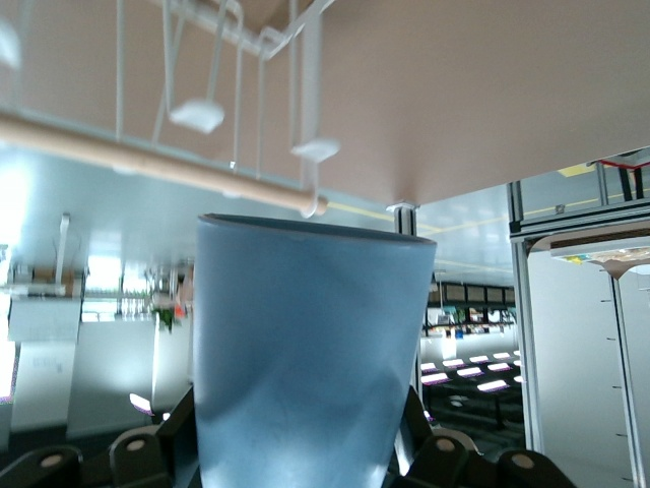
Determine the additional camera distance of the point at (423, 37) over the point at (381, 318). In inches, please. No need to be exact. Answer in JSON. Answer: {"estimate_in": 10}
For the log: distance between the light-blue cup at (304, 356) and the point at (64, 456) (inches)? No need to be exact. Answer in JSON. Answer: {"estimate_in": 3}
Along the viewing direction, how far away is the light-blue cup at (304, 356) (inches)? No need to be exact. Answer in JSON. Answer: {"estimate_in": 4}
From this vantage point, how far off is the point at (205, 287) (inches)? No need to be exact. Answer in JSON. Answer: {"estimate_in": 4}
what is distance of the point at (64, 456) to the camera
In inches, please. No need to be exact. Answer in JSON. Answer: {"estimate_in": 4}
